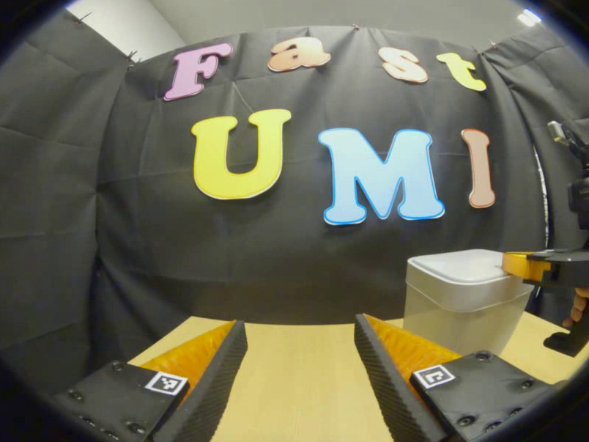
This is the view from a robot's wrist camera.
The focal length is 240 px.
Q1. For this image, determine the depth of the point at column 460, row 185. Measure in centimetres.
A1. About 65.0 centimetres.

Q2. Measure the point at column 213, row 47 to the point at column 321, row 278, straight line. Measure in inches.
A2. About 44.3 inches.

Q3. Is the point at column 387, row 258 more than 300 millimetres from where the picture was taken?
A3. Yes.

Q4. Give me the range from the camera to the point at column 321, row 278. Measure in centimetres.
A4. About 70.7 centimetres.

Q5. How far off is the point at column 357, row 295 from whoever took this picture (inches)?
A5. About 27.7 inches.

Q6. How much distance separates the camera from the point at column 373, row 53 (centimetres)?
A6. About 66.0 centimetres.

